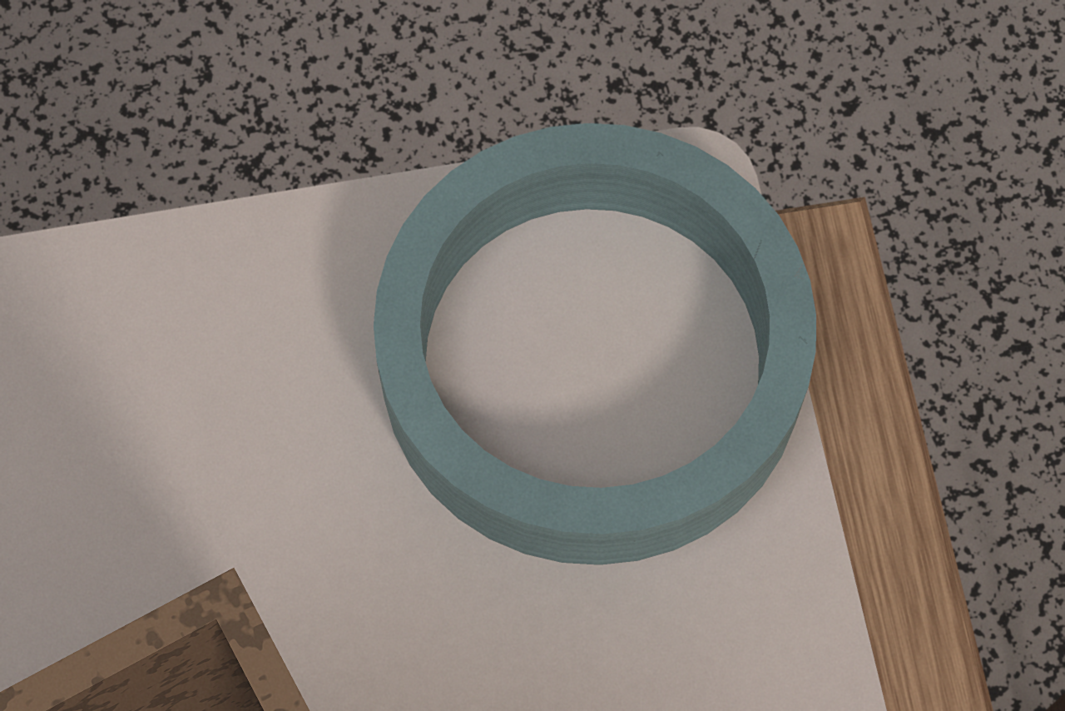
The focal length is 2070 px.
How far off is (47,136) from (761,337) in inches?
44.80

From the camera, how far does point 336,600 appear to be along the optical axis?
1.485 feet

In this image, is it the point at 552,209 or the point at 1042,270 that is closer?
the point at 552,209

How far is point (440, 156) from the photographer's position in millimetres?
1511

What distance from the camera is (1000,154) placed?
4.956 ft

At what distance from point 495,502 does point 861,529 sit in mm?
84

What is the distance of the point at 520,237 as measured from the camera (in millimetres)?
484

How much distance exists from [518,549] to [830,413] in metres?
0.077

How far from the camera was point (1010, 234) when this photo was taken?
4.880 ft

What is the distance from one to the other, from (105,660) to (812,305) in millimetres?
218

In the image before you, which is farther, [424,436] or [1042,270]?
[1042,270]

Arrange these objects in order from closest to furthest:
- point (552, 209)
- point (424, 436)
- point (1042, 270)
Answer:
point (424, 436) < point (552, 209) < point (1042, 270)

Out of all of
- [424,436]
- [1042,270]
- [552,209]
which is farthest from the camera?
[1042,270]

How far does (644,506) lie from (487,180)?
8.3 cm

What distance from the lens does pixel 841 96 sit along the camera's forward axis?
1528mm

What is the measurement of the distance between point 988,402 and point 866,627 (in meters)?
1.020

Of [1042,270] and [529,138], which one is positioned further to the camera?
[1042,270]

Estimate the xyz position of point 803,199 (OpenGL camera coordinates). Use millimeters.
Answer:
(196, 113, -1498)

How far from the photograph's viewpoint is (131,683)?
28.2 centimetres

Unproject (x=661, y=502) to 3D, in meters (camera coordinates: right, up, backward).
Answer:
(0.027, -0.031, -0.435)

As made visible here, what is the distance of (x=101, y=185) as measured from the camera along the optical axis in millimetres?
1503

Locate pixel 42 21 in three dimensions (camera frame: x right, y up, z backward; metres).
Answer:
(-0.367, 0.250, -1.552)

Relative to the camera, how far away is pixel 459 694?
445mm
